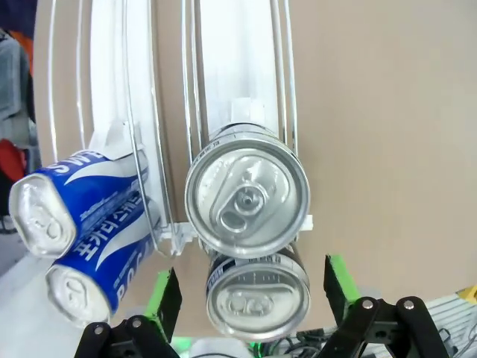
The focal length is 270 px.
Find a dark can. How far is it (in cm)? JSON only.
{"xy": [257, 302], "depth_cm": 12.6}
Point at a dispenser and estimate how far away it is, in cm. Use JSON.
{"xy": [232, 74], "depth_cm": 22.8}
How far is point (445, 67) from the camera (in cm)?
22.6
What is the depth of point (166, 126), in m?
0.24
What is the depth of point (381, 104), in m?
0.24
